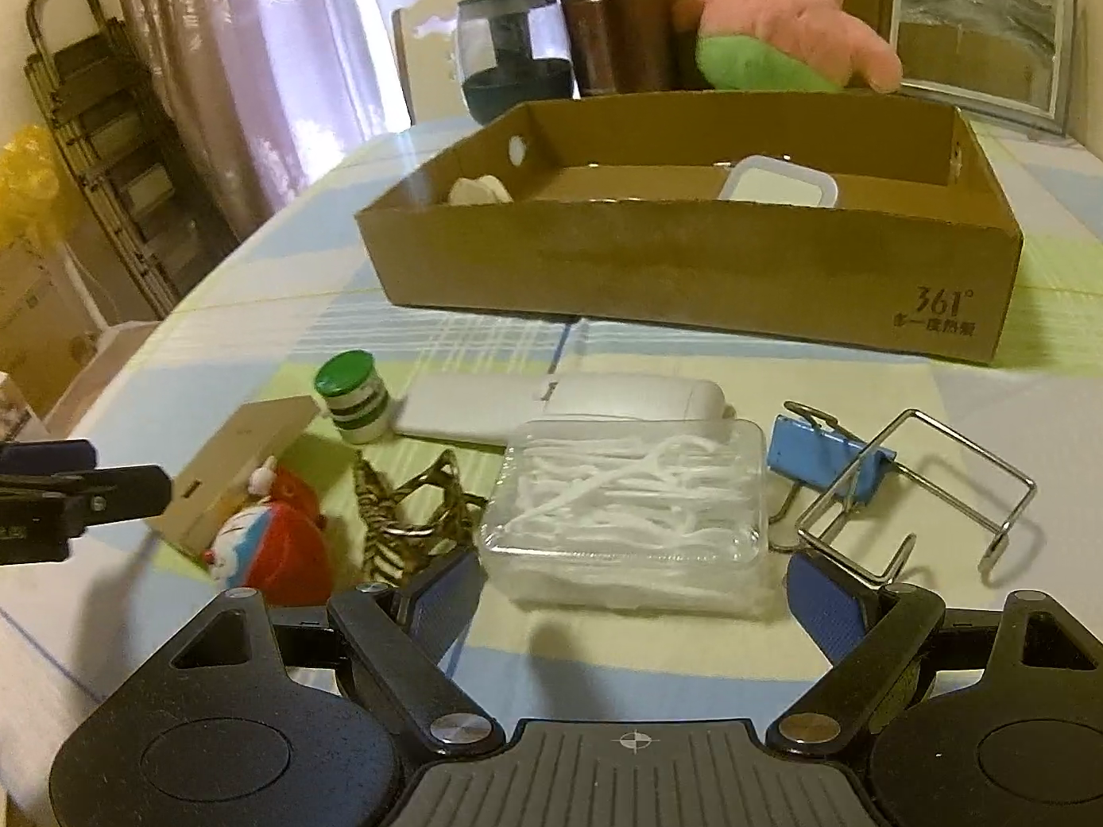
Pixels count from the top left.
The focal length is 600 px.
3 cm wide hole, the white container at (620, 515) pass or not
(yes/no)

no

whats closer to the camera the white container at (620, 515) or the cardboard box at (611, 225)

the white container

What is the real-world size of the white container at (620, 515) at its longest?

8.6 cm

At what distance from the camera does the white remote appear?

24.6 cm

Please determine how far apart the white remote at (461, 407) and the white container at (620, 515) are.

10.4 cm

